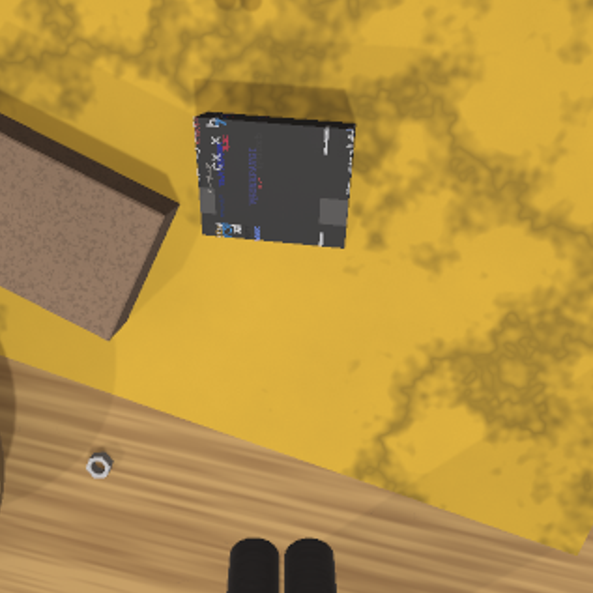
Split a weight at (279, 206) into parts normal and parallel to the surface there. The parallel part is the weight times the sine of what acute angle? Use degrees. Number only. 26
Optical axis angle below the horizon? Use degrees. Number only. 71
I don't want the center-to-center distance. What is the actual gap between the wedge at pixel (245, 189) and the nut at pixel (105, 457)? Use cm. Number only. 10.8
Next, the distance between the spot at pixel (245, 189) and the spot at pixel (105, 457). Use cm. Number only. 13.6
